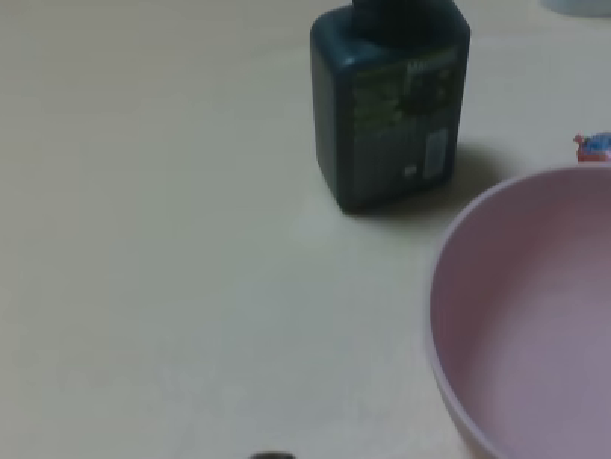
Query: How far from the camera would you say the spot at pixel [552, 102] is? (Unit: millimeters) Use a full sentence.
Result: In camera coordinates, the spot at pixel [552, 102] has a depth of 476 millimeters.
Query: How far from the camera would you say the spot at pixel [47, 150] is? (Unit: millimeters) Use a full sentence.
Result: In camera coordinates, the spot at pixel [47, 150] has a depth of 469 millimeters.
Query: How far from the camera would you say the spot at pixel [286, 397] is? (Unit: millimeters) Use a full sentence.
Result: In camera coordinates, the spot at pixel [286, 397] has a depth of 376 millimeters.
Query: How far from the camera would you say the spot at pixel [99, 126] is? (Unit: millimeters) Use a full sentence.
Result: In camera coordinates, the spot at pixel [99, 126] has a depth of 477 millimeters.
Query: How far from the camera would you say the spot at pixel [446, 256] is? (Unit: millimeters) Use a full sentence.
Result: In camera coordinates, the spot at pixel [446, 256] has a depth of 343 millimeters.
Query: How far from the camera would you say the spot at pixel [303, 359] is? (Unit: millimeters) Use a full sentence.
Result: In camera coordinates, the spot at pixel [303, 359] has a depth of 387 millimeters.
